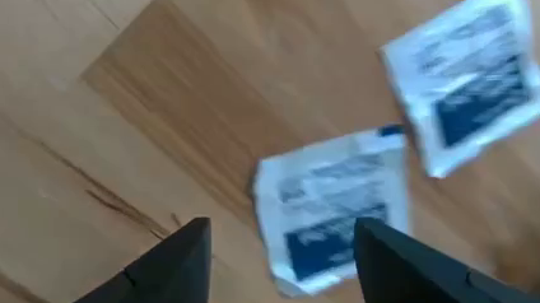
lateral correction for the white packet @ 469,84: right by 71mm
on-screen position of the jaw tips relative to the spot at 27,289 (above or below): above
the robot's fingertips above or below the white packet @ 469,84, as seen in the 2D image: below
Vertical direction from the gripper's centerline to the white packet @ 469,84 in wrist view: up
